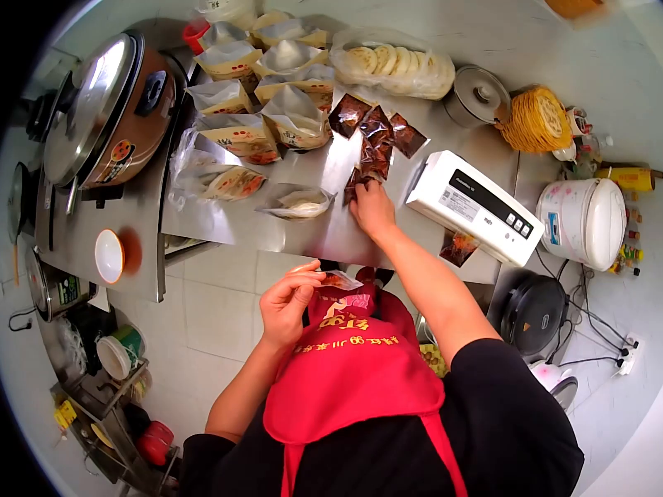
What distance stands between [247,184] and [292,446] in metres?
0.479

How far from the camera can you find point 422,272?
1.323 feet

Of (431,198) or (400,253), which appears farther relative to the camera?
(431,198)

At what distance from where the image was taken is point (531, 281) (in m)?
0.589

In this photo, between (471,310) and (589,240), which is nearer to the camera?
(471,310)

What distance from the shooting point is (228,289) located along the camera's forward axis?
1407 millimetres

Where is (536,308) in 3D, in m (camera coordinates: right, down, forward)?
(0.641, 0.188, 0.593)

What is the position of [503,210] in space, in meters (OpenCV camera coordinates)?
(0.413, -0.100, 0.512)

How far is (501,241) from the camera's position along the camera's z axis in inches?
21.45

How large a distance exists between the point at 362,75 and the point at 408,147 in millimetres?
219

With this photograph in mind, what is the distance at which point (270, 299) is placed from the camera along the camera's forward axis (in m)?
0.344

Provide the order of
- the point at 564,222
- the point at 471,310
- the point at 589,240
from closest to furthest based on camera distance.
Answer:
the point at 471,310, the point at 589,240, the point at 564,222

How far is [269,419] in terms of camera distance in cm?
23.6

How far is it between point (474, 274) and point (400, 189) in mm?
392

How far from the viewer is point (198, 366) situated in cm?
161.6

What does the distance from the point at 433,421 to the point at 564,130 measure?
2.488 feet

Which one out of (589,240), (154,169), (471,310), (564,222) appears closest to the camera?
(471,310)

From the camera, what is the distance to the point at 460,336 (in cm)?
28.2

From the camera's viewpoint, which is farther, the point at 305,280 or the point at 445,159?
the point at 445,159

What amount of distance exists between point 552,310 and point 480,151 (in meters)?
0.588

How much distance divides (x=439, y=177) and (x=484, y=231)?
180 millimetres

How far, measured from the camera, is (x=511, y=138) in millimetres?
526

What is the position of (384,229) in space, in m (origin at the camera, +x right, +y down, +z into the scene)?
(0.103, -0.038, 0.495)
